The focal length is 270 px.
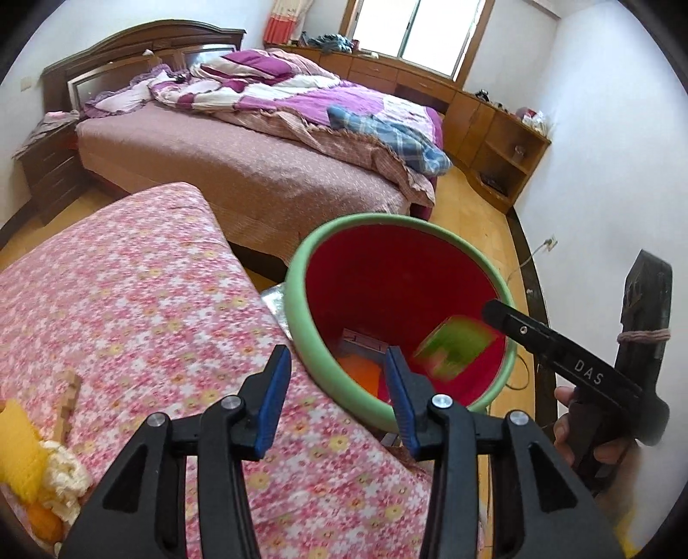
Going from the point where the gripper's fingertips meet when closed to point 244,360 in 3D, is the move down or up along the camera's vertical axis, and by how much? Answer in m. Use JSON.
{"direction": "down", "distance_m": 0.022}

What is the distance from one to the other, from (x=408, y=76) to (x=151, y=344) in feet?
9.95

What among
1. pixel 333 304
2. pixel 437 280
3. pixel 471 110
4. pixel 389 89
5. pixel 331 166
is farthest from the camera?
pixel 389 89

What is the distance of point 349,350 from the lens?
431 mm

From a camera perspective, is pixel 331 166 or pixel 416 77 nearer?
pixel 331 166

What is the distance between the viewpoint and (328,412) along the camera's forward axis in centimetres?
16.9

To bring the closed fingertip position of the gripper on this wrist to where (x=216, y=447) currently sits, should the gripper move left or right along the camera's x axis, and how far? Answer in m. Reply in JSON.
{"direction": "left", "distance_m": 0.033}

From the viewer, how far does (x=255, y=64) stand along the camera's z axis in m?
1.07

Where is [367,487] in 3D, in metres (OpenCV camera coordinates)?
(0.018, 0.138, 0.140)

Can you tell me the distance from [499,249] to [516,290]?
0.36 metres

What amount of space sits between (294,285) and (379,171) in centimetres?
53.0

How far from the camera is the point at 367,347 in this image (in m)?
0.43

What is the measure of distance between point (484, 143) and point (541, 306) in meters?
1.72

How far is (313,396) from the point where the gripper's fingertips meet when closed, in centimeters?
6.5

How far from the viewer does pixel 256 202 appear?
2.174 ft

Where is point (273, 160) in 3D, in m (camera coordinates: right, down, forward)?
(-0.179, -0.326, 0.628)

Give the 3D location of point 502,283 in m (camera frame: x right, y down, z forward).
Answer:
(0.192, -0.001, 0.272)

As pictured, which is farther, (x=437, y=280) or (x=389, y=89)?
(x=389, y=89)

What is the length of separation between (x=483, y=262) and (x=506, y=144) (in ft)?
7.83

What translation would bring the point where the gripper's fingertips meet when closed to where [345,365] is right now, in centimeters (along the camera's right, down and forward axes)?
(0.7, 9.5, 28.0)

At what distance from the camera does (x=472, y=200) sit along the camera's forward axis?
1.91 meters

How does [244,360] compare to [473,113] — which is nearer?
[244,360]

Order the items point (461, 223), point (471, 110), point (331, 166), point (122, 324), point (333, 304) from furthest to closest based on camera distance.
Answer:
point (471, 110) > point (461, 223) > point (331, 166) > point (333, 304) > point (122, 324)

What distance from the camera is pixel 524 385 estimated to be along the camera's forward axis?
88.7 cm

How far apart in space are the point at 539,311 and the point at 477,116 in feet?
6.45

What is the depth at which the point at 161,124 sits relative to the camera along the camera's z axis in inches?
29.35

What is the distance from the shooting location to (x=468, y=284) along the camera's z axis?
1.034ft
